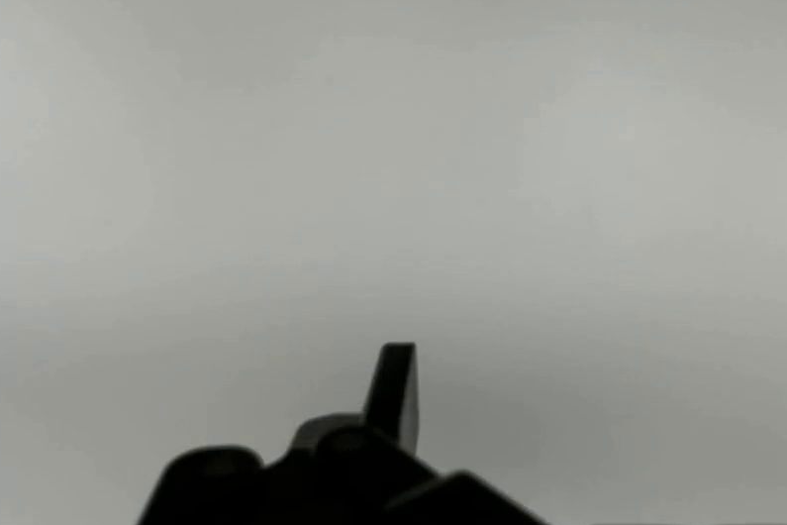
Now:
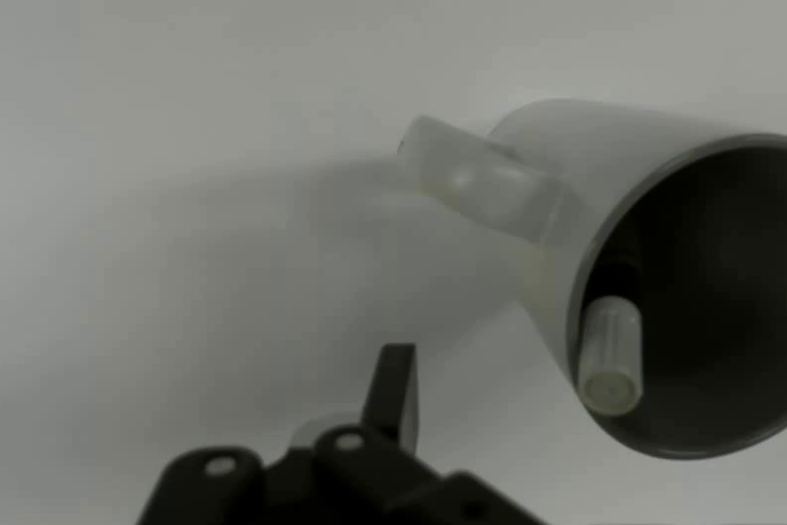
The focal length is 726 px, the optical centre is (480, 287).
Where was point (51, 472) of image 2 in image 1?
out of view
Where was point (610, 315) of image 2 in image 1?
out of view
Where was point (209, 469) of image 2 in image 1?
on the gripper
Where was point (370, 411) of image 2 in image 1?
on the gripper
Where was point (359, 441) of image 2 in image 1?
on the gripper
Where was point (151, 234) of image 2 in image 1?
out of view
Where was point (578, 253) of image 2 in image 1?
out of view
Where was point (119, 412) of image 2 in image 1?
out of view
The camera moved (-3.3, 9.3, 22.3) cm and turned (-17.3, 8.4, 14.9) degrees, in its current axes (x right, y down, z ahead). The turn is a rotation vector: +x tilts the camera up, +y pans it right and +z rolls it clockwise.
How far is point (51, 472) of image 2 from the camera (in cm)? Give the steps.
Match in image 1: out of view, so can't triangulate
Depth by eye ≈ 27.8 cm
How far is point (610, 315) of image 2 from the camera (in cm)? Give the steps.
Match in image 1: out of view, so can't triangulate
Depth by eye ≈ 17.2 cm
